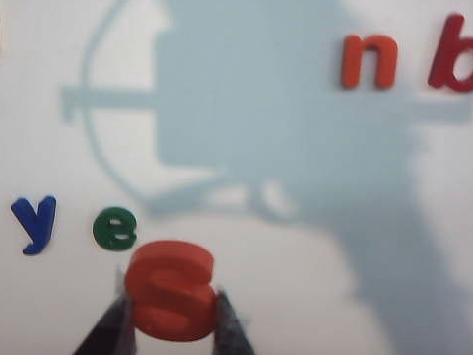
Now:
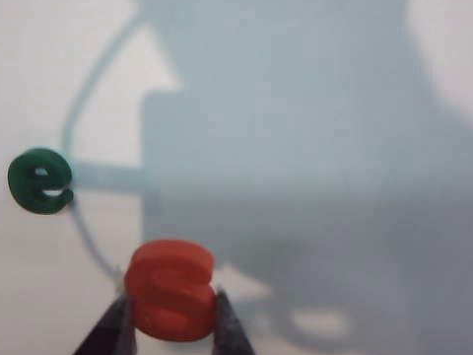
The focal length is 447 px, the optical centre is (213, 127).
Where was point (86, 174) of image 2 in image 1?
[147, 225]
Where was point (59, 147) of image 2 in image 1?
[128, 206]
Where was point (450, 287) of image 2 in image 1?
[387, 298]
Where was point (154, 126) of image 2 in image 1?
[196, 195]
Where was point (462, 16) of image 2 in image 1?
[392, 136]
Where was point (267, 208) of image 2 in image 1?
[271, 248]
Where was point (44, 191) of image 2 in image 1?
[116, 236]
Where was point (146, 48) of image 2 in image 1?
[194, 146]
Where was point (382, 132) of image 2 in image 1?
[345, 202]
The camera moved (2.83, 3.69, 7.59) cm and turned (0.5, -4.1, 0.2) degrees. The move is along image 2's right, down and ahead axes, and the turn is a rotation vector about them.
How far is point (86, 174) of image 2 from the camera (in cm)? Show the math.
In image 1: (147, 225)
Lens distortion: small
Corrected for the turn = (147, 225) rotated by (-0.5, 4.1, -0.2) degrees = (180, 228)
Parallax in x = 180 − 86 = 94 px
Pixels from centre = 180 − 213 = -33 px
Depth = (focal length × move right − pixels from centre × move ahead) ÷ parallax = (447 × 2.83 − (-33) × 7.59) ÷ 94 = (1265.01 − (-250.47)) ÷ 94 = 1515.48 ÷ 94 = 16.1 cm
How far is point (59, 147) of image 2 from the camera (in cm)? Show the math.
In image 1: (128, 206)
Lens distortion: small
Corrected for the turn = (128, 206) rotated by (-0.5, 4.1, -0.2) degrees = (161, 209)
Parallax in x = 161 − 59 = 102 px
Pixels from centre = 161 − 213 = -52 px
Depth = (focal length × move right − pixels from centre × move ahead) ÷ parallax = (447 × 2.83 − (-52) × 7.59) ÷ 102 = (1265.01 − (-394.68)) ÷ 102 = 1659.69 ÷ 102 = 16.3 cm
